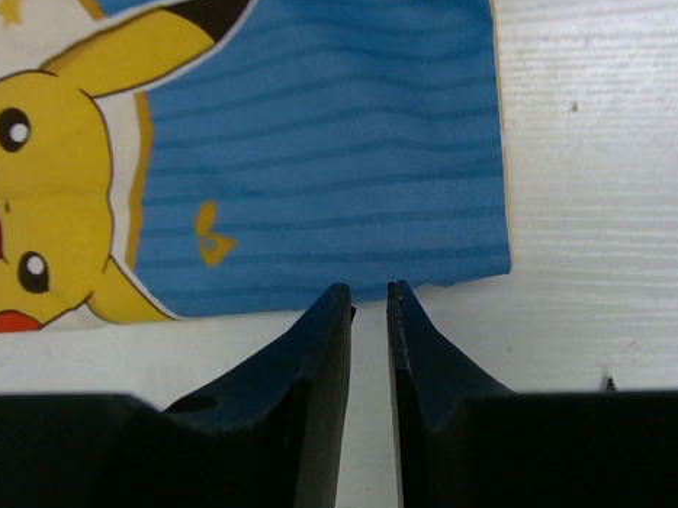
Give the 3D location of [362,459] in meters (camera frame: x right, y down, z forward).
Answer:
(0.009, 0.079, 0.227)

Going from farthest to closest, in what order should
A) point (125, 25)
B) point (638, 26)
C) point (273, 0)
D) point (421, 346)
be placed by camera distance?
1. point (125, 25)
2. point (273, 0)
3. point (638, 26)
4. point (421, 346)

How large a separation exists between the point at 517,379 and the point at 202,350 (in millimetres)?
126

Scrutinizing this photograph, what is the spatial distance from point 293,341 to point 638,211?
0.464 ft

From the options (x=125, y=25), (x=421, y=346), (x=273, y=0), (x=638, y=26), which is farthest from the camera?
(x=125, y=25)

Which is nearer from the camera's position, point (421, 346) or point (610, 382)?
point (421, 346)

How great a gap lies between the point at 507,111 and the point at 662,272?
7.7 centimetres

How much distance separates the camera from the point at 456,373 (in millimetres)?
86

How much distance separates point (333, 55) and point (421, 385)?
143mm

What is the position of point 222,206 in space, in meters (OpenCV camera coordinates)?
(-0.043, -0.018, 0.217)

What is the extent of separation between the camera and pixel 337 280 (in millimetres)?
201

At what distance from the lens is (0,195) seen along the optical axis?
0.26 meters

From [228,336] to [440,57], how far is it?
13.6 centimetres

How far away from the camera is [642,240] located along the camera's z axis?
18.8cm

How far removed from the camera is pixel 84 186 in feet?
0.79

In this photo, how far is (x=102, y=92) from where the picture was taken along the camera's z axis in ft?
0.78

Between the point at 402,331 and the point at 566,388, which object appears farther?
the point at 566,388

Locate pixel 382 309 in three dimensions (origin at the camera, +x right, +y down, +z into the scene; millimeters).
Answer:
(17, 21, 218)

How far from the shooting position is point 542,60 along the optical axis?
0.630 ft

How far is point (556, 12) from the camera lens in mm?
189

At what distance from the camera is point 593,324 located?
0.643 ft

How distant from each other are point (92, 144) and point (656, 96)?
216mm

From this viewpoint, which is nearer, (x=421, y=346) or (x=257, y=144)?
(x=421, y=346)
